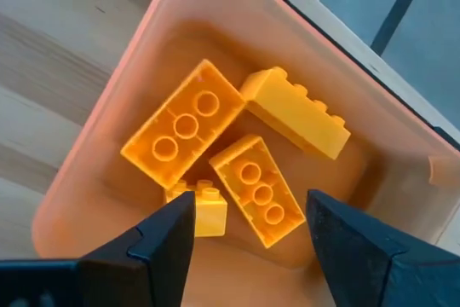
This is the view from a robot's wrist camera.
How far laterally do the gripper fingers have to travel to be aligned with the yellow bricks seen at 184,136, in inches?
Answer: 1.3 inches left, more or less.
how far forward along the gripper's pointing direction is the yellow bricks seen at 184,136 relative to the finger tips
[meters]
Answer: Approximately 0.040 meters.
